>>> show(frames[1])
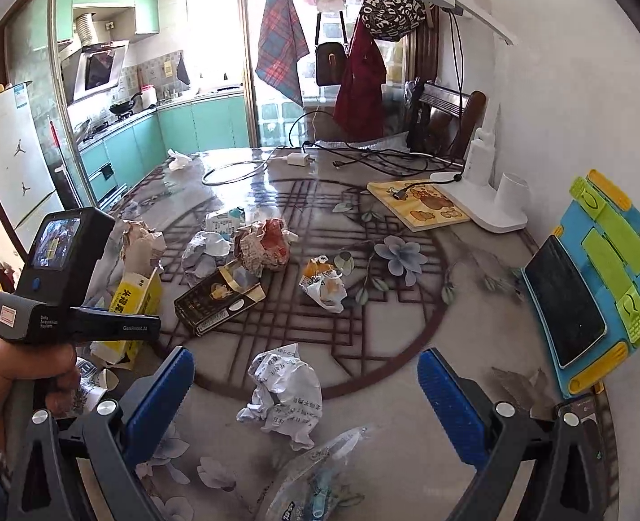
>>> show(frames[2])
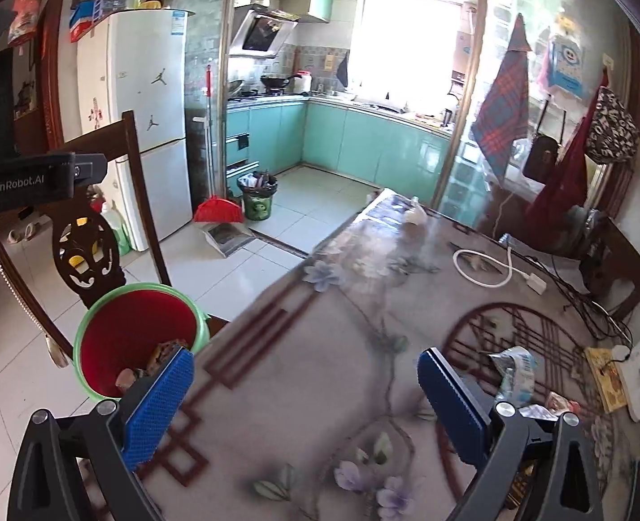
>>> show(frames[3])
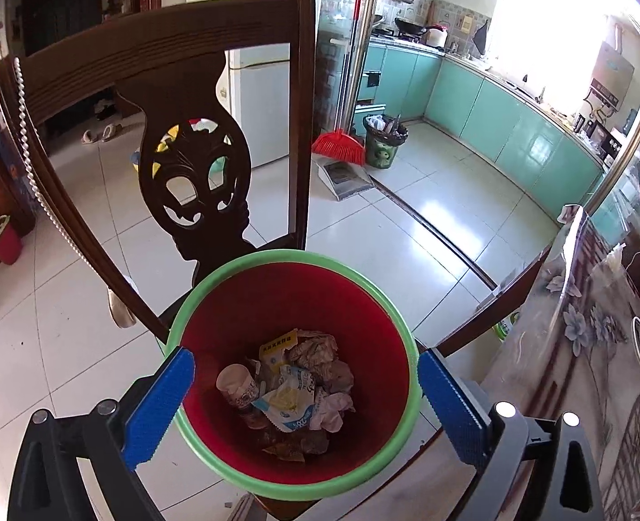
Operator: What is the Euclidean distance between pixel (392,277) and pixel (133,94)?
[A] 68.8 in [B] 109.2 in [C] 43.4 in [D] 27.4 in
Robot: [C]
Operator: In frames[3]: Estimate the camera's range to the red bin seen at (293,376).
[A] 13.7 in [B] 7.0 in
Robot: [A]
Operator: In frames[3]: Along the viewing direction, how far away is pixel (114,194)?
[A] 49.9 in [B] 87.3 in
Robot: [A]
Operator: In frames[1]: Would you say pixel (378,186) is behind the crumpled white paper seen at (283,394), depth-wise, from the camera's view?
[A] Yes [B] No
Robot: [A]
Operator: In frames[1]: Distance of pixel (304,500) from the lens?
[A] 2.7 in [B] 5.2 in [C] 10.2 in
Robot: [B]
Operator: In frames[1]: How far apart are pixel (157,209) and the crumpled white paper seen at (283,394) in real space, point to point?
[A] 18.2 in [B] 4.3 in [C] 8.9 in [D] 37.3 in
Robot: [A]
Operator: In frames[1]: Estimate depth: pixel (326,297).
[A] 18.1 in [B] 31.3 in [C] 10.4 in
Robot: [C]
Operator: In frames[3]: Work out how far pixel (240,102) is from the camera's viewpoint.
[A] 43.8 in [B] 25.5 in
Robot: [A]
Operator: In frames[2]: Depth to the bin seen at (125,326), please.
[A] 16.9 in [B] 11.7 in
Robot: [A]
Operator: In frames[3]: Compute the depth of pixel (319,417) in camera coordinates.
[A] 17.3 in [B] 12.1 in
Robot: [B]
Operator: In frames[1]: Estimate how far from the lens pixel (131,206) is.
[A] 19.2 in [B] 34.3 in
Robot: [A]
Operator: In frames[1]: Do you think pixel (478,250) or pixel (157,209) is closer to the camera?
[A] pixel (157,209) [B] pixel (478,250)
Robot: [B]
